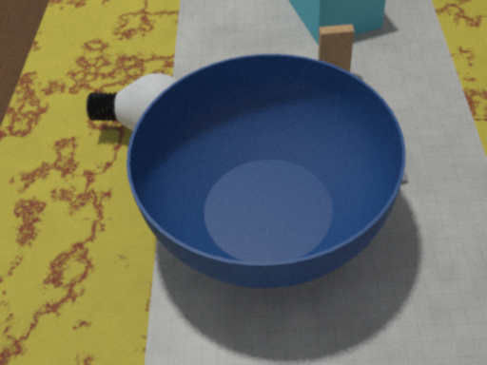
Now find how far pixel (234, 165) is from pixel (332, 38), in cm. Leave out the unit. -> 14.4
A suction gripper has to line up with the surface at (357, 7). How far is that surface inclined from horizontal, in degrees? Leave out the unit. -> 90
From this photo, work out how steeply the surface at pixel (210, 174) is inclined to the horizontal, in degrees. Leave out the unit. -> 35
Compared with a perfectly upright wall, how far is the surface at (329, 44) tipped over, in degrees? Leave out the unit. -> 0
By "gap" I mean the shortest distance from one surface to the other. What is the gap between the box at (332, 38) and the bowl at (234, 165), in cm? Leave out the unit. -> 6.3
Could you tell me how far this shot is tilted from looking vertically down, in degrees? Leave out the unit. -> 38
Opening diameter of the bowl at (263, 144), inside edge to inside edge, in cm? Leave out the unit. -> 18.6
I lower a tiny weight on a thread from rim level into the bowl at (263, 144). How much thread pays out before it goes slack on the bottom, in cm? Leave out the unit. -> 7.7
